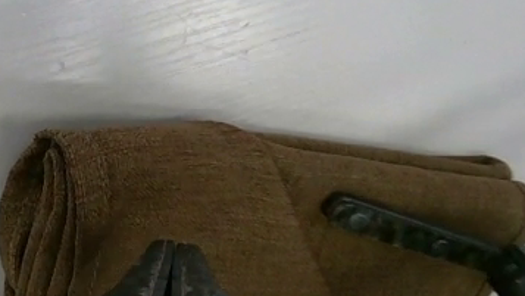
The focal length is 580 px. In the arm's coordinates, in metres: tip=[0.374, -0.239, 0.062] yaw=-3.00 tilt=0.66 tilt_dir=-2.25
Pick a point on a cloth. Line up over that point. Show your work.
Cloth: pixel (90, 195)
Where the gripper would land: (125, 201)
Error right in the image ≈ -0.010 m
Error up in the image ≈ 0.006 m
Image right, in the arm's axes = (cos(yaw), sin(yaw)) = (cos(-3.00), sin(-3.00)) = (-0.990, -0.141)
Image up, in the arm's axes = (-sin(yaw), cos(yaw)) = (0.141, -0.990)
Move = error right * image right + error up * image up = -0.010 * (-0.990, -0.141) + 0.006 * (0.141, -0.990) = (0.011, -0.005) m
Goal = tip + move = (0.374, -0.239) + (0.011, -0.005) = (0.385, -0.244) m
Distance to move = sqrt(0.011^2 + (-0.005)^2) = 0.012 m
Lined up before the move (within 0.02 m)? 0.012 < 0.02, so yes
